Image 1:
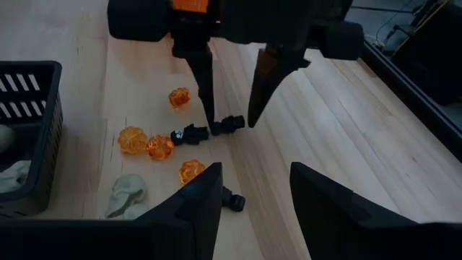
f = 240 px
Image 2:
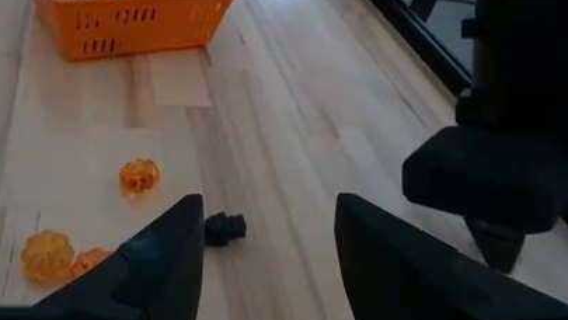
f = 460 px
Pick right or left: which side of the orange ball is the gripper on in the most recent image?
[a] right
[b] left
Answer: [a]
